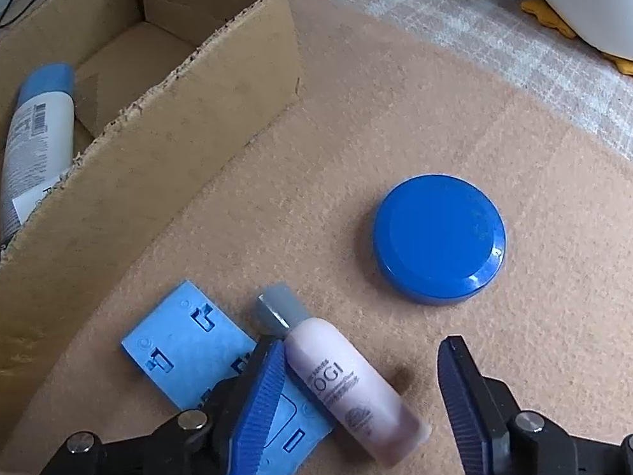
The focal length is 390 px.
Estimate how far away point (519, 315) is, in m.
0.142
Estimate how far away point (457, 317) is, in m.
0.142
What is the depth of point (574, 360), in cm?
13.4
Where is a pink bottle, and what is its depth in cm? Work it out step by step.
Location: (348, 384)
Edge pixels: (313, 394), (358, 351)
Span in the image = √((358 - 313)² + (394 - 351)²) = 62 px
Real span ≈ 2.0 cm
Depth = focal length · real span / span in the image = 390 · 2.0 / 62 = 12.6 cm
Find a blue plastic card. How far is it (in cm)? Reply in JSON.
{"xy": [185, 343], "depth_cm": 12.7}
